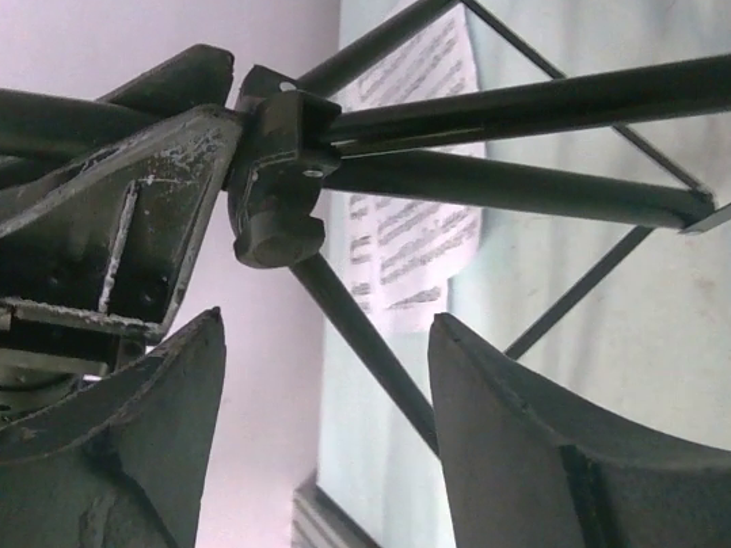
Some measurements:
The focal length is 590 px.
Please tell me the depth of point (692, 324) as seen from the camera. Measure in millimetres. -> ~298 millimetres.
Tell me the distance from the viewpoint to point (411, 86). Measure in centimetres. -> ~55.9 centimetres.
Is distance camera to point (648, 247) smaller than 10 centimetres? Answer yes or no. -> No.
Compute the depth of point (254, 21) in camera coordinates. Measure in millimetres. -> ~766 millimetres.
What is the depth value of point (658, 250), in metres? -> ~0.316 metres.
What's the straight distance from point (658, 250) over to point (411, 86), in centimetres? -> ~31.5 centimetres.
